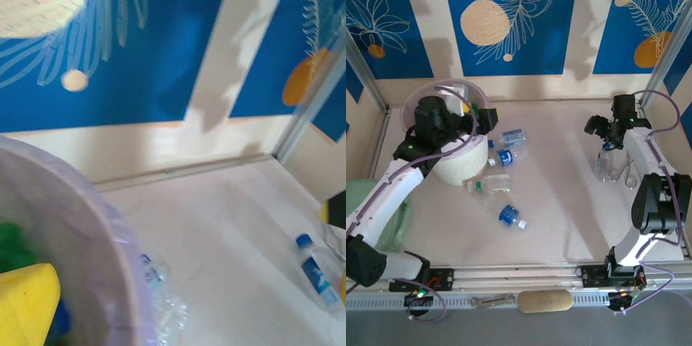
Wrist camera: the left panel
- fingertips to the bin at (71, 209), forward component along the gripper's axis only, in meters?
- around 0.079 m
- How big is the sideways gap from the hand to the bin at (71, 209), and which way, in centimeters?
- left: 7.9 cm
